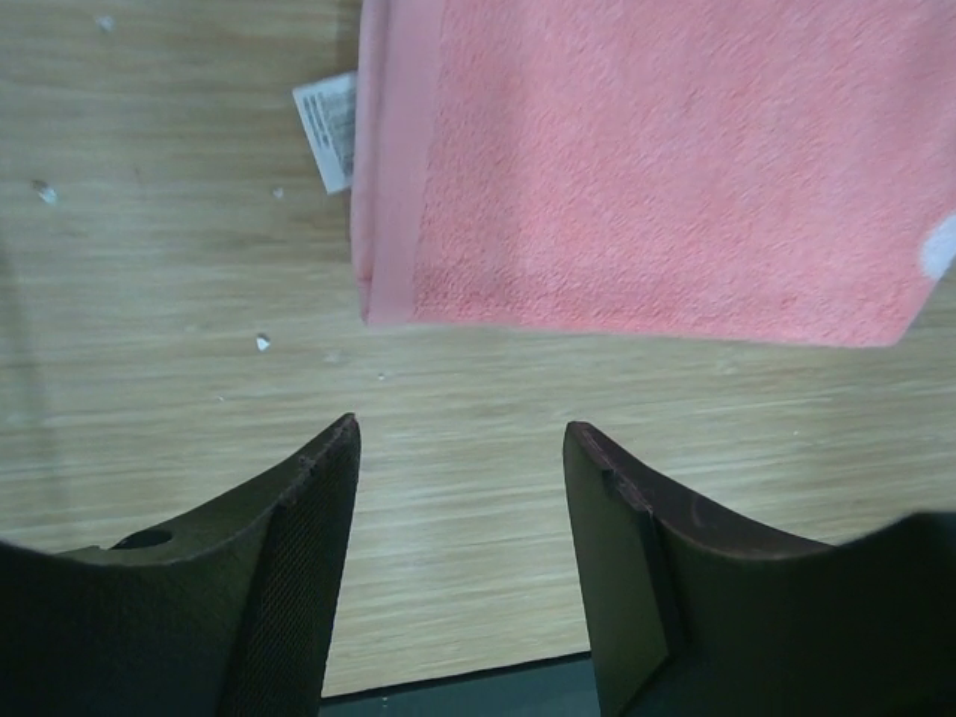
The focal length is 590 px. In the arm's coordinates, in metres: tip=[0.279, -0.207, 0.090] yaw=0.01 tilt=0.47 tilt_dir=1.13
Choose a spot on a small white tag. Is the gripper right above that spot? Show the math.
Small white tag: at (326, 103)
Going straight down, the gripper lands at: (422, 319)
Offset right in the picture: about -0.026 m
Offset up in the picture: about 0.074 m
Picture right, in the arm's axes = (cos(yaw), sin(yaw)) = (cos(0.01), sin(0.01)) = (1.000, 0.010)
Picture up, in the arm's axes = (-sin(yaw), cos(yaw)) = (-0.010, 1.000)
Move = offset right * picture right + offset up * picture up = -0.026 * (1.000, 0.010) + 0.074 * (-0.010, 1.000) = (-0.027, 0.074) m
New position = tip + move = (0.279, -0.207) + (-0.027, 0.074) = (0.252, -0.133) m
Length of the move = sqrt((-0.027)^2 + 0.074^2) = 0.079 m
Lined up (within 0.02 m)? 0.079 >= 0.02, so no
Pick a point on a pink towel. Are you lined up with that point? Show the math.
Pink towel: at (678, 168)
Going straight down, the gripper lands at: (422, 319)
Offset right in the picture: about 0.084 m
Offset up in the picture: about 0.054 m
Picture right, in the arm's axes = (cos(yaw), sin(yaw)) = (cos(0.01), sin(0.01)) = (1.000, 0.010)
Picture up, in the arm's axes = (-sin(yaw), cos(yaw)) = (-0.010, 1.000)
Move = offset right * picture right + offset up * picture up = 0.084 * (1.000, 0.010) + 0.054 * (-0.010, 1.000) = (0.083, 0.055) m
New position = tip + move = (0.279, -0.207) + (0.083, 0.055) = (0.362, -0.152) m
Length of the move = sqrt(0.083^2 + 0.055^2) = 0.100 m
Lined up (within 0.02 m)? 0.100 >= 0.02, so no
